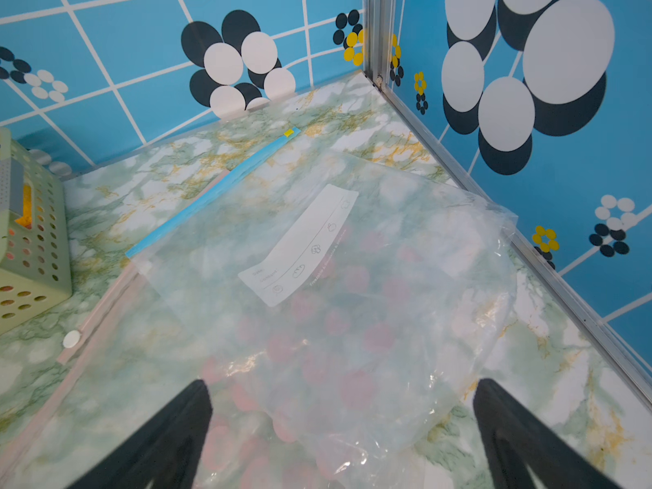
### What distance lies between the pale green perforated basket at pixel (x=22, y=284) and the tips of the gripper, in mm? Tell me briefly.
Around 344 millimetres to the pale green perforated basket.

### How far should you strafe to line up with the white label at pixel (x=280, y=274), in mm? Tell me briefly.
My estimate is 62 millimetres to the left.

### Along the gripper's forward direction, how far do the fingertips have left to the white label, in mm? Tell me briefly.
I'd say 192 millimetres.

